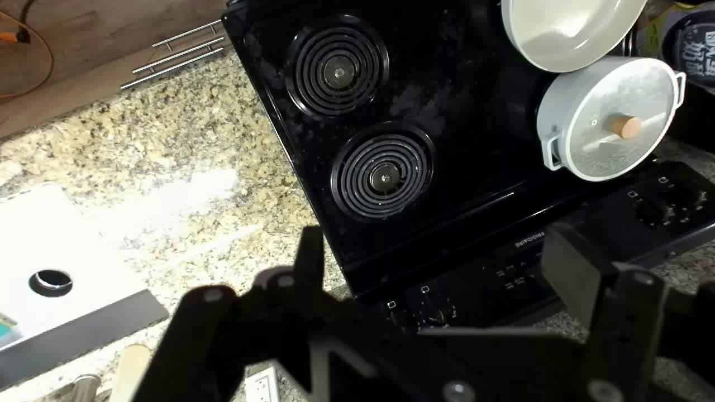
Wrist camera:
Measure the straight-line distance from the lidded pot near <609, 142> to the spot at pixel <478, 204>.
A) 142 mm B) 70 mm C) 290 mm
C

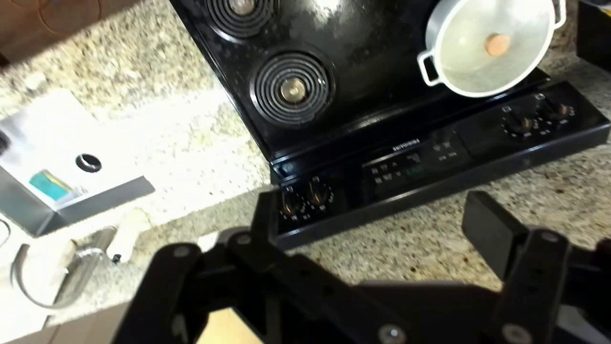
Measure the straight-line distance from the lidded white pot near <496, 48> to the stove near <372, 71>.
A) 286 mm B) 131 mm
A

